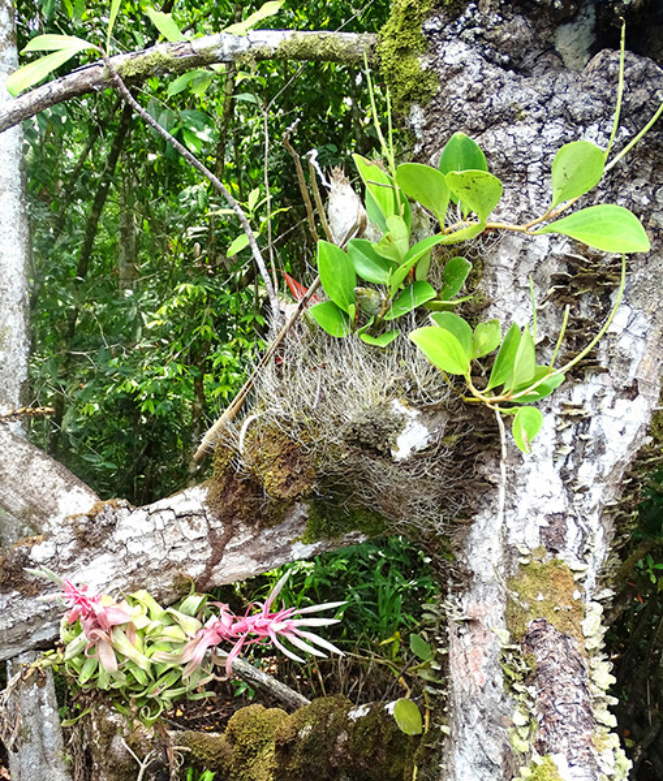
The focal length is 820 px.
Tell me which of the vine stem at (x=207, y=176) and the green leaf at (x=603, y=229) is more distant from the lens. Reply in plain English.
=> Looks like the vine stem.
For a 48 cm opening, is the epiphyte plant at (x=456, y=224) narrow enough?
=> yep
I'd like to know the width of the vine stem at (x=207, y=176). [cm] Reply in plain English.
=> About 0.7 cm, judging by the image.
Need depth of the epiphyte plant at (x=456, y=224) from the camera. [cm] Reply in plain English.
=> The depth is 68.0 cm.
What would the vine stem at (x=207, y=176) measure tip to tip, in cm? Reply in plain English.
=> 28.8 cm, roughly.
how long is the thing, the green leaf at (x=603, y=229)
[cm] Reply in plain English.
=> I'd guess 8.1 cm.
